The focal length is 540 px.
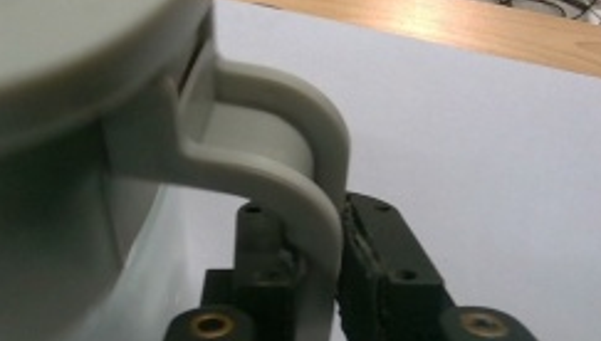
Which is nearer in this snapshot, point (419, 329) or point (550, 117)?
point (419, 329)

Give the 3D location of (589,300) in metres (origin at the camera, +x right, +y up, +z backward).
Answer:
(0.093, -0.042, -0.176)

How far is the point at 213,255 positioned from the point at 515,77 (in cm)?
17.4

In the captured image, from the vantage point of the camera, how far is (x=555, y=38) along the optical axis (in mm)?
336

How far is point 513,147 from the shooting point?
226 mm

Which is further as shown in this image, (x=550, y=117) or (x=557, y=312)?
(x=550, y=117)

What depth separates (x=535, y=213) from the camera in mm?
200

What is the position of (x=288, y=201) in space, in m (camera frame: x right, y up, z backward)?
(-0.002, -0.005, -0.083)

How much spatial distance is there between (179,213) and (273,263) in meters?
0.101

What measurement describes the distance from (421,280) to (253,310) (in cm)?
2.5

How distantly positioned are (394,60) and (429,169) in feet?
0.240

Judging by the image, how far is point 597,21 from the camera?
5.442 ft

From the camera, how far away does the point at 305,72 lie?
24.7 cm

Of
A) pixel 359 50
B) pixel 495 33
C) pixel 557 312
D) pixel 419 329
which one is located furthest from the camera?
pixel 495 33

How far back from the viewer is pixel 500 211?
19.9cm

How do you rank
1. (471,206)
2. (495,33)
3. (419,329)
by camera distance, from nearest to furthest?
(419,329) < (471,206) < (495,33)

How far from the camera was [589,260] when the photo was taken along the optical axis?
0.188 m

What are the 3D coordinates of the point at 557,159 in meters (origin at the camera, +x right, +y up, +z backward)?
(0.103, 0.004, -0.224)

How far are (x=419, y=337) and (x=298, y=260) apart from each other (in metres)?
0.023

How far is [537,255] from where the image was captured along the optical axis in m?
0.186

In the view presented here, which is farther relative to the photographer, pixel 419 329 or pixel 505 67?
pixel 505 67

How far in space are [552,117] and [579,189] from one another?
4.4 cm

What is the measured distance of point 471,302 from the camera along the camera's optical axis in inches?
6.65
